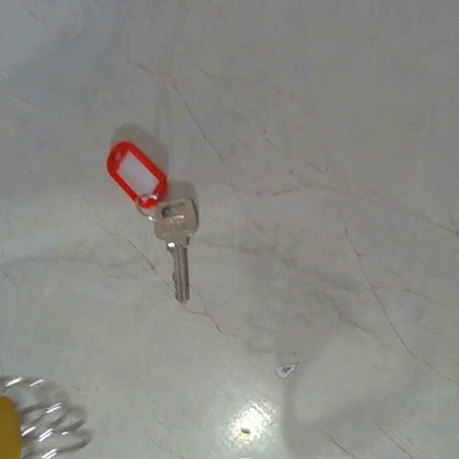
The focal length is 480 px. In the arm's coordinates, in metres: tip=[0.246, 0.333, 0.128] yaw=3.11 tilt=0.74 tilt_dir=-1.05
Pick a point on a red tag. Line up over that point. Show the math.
Red tag: pixel (138, 176)
Spot straight below the gripper: (374, 364)
Gap right in the picture ≈ -0.121 m
Gap up in the picture ≈ 0.095 m
Picture right, in the arm's axes = (cos(yaw), sin(yaw)) = (cos(3.11), sin(3.11)) = (-1.000, 0.032)
Picture up, in the arm's axes = (-sin(yaw), cos(yaw)) = (-0.032, -1.000)
Move = gap right × picture right + gap up × picture up = -0.121 × (-1.000, 0.032) + 0.095 × (-0.032, -1.000) = (0.118, -0.099) m
Goal = tip + move = (0.246, 0.333) + (0.118, -0.099) = (0.364, 0.234) m
Distance to move = √(0.118² + (-0.099)²) = 0.154 m
Lined up before the move (within 0.02 m)? 0.154 ≥ 0.02, so no
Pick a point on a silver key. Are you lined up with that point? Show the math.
Silver key: pixel (176, 222)
Spot straight below the gripper: (374, 364)
Gap right in the picture ≈ -0.097 m
Gap up in the picture ≈ 0.068 m
Picture right, in the arm's axes = (cos(yaw), sin(yaw)) = (cos(3.11), sin(3.11)) = (-1.000, 0.032)
Picture up, in the arm's axes = (-sin(yaw), cos(yaw)) = (-0.032, -1.000)
Move = gap right × picture right + gap up × picture up = -0.097 × (-1.000, 0.032) + 0.068 × (-0.032, -1.000) = (0.095, -0.071) m
Goal = tip + move = (0.246, 0.333) + (0.095, -0.071) = (0.341, 0.262) m
Distance to move = √(0.095² + (-0.071)²) = 0.119 m
Lined up (within 0.02 m)? 0.119 ≥ 0.02, so no
